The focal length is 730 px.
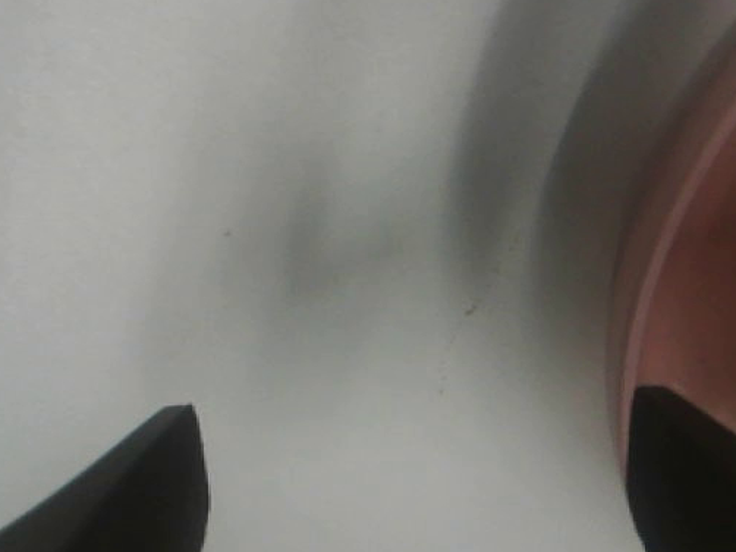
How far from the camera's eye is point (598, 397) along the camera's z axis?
0.607 ft

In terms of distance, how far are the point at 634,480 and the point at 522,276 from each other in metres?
0.064

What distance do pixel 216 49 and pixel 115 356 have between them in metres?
0.071

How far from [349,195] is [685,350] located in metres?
0.088

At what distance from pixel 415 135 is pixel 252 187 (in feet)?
0.119

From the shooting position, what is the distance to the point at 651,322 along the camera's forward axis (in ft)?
0.553

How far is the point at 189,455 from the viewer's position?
111mm

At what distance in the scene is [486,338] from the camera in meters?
0.176

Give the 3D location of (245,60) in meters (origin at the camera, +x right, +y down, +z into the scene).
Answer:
(-0.024, -0.043, 0.147)

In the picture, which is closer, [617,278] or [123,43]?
[123,43]

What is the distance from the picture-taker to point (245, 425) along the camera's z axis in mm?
178

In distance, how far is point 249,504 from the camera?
18.6cm

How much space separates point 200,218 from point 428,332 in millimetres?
58

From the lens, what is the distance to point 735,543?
8.4 cm

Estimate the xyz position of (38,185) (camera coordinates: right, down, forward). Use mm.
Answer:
(-66, -18, 152)

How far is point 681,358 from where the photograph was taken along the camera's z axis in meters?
0.173

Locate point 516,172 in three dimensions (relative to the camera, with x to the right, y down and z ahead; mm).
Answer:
(33, -23, 161)

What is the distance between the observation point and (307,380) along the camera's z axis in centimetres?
17.5

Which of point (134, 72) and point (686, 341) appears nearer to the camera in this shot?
point (134, 72)

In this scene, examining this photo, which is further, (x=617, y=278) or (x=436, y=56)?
(x=617, y=278)

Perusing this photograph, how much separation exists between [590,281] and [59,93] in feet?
0.398
